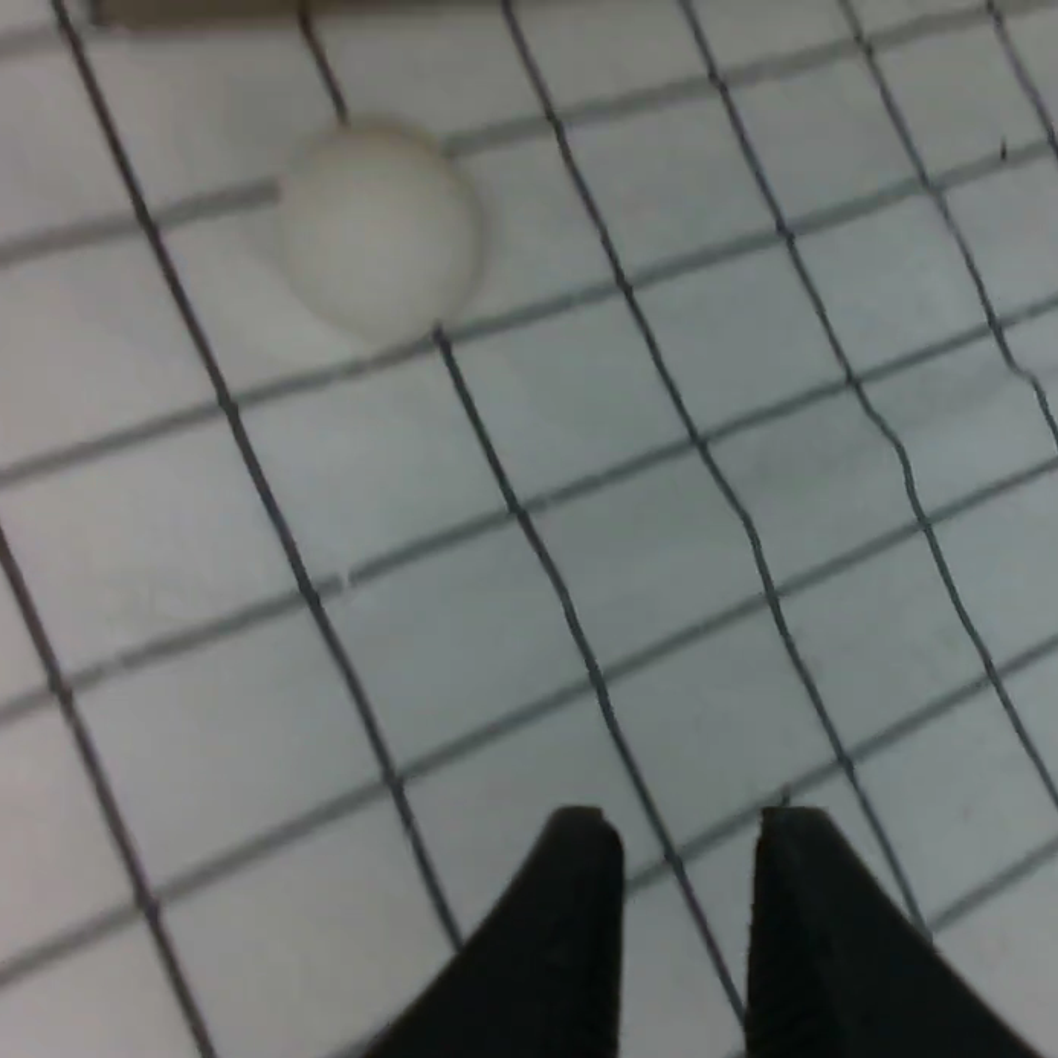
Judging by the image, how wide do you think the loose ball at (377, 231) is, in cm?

About 4.4 centimetres

